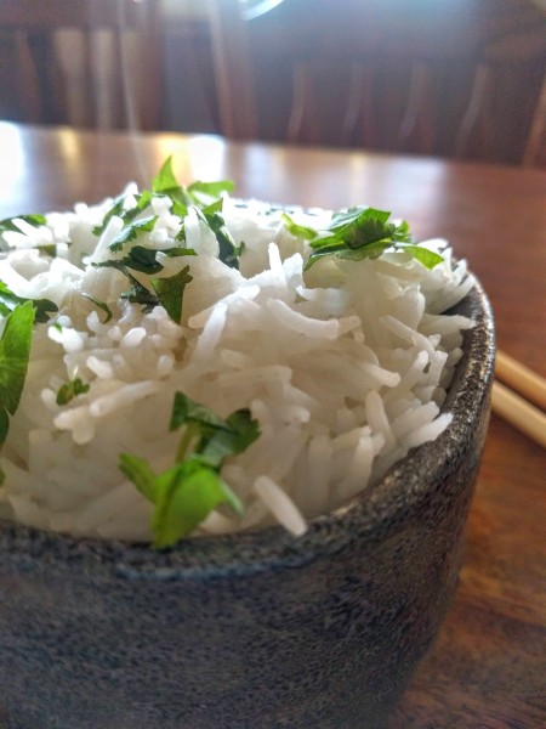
The estimated depth of the chopped cilantro leaf at pixel (192, 469) from the camera is 14 centimetres.
The real-world length of the cilantro sprig at pixel (360, 237) comes to approximately 3 centimetres.
The scene depth at the cilantro sprig at pixel (360, 237) is 18 centimetres.
